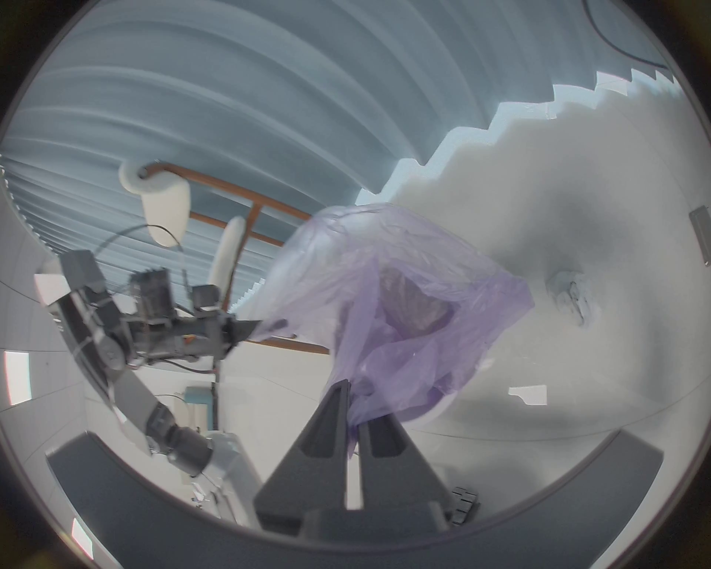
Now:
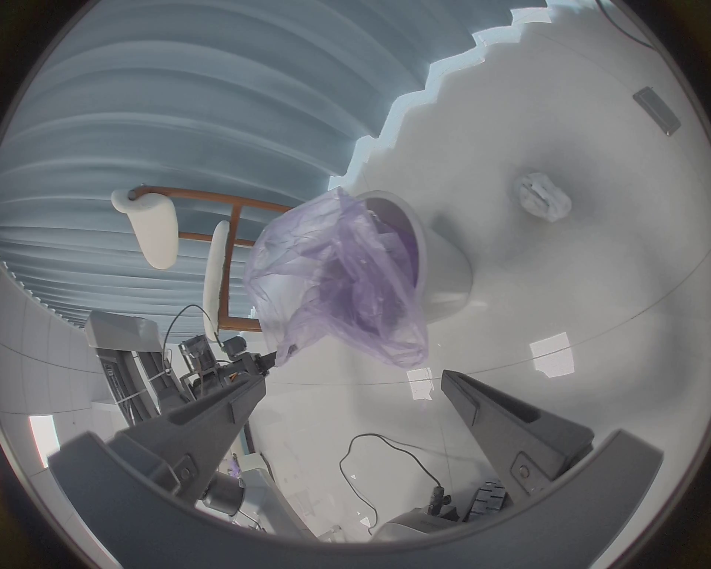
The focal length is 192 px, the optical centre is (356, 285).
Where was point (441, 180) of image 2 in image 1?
[482, 239]
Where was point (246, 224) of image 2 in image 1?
[264, 218]
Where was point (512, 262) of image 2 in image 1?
[529, 351]
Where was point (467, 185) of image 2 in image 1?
[508, 255]
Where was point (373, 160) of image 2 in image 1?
[411, 187]
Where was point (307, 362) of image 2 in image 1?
[296, 369]
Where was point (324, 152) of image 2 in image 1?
[362, 165]
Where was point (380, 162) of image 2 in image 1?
[419, 191]
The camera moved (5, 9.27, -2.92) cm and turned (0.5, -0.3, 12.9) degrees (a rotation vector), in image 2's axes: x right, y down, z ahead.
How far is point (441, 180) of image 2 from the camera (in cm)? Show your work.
In image 1: (482, 239)
Lens distortion: too large to triangulate
Depth by eye ≈ 41.5 cm
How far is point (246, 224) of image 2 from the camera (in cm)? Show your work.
In image 1: (264, 218)
Lens distortion: too large to triangulate
Depth by eye ≈ 82.8 cm
